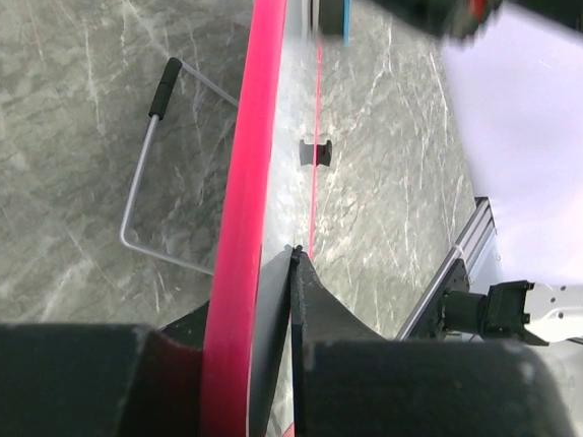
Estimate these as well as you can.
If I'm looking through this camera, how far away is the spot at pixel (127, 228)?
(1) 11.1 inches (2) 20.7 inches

1

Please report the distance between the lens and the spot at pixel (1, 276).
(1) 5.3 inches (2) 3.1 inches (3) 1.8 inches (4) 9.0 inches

4

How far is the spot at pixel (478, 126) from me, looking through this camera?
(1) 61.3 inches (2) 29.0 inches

2

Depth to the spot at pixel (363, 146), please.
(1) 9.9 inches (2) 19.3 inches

2

